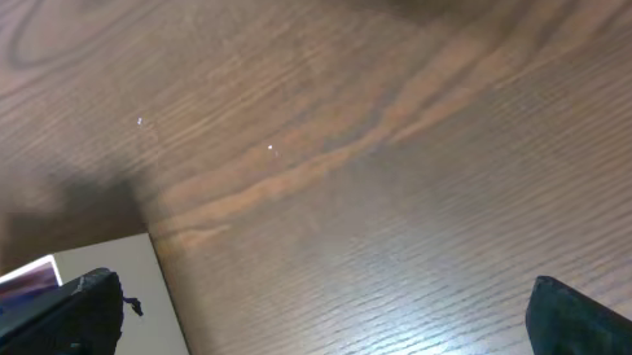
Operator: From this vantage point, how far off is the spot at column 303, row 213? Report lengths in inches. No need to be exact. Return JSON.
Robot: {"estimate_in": 12}
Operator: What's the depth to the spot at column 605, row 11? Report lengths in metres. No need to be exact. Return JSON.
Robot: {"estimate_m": 0.25}
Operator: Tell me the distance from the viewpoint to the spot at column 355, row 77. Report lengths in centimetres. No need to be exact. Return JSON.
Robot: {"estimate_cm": 30}
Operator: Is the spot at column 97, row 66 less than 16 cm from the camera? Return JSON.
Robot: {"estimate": false}
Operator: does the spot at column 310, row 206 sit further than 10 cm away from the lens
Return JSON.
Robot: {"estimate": true}
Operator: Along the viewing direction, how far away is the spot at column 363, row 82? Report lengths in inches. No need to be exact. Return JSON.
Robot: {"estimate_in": 12}
